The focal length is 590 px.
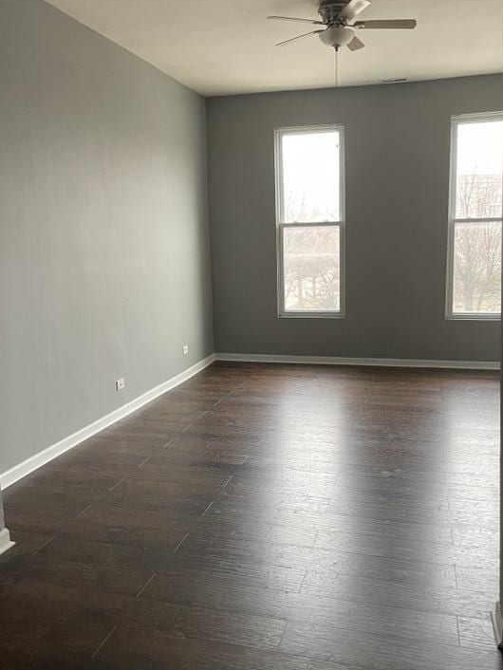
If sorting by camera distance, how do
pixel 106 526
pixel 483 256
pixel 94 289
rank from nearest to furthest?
1. pixel 106 526
2. pixel 94 289
3. pixel 483 256

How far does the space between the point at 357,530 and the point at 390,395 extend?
8.21 feet

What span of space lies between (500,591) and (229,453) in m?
2.07

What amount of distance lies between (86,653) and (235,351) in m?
4.87

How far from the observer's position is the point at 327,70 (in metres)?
5.35

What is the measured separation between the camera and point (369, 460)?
12.0 feet

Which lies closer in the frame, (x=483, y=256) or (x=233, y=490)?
(x=233, y=490)

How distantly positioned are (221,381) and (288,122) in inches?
111

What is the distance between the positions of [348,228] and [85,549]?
14.7ft

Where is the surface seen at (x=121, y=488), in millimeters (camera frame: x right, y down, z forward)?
(-728, 861, 3341)

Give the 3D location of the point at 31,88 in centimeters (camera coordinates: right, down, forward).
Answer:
(-134, -150, 356)

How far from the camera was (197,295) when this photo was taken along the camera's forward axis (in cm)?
632

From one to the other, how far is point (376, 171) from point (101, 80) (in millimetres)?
2981

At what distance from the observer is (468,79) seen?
572cm

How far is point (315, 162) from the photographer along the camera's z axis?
6267 mm

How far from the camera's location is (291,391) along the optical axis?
538cm

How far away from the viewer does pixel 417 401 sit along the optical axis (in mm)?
4945

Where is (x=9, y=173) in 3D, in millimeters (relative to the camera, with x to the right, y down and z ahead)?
(-1398, -937, 3400)

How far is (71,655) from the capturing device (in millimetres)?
2006

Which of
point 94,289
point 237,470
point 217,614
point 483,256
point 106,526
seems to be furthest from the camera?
point 483,256

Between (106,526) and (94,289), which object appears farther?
(94,289)

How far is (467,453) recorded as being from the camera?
376 cm

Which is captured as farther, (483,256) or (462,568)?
(483,256)
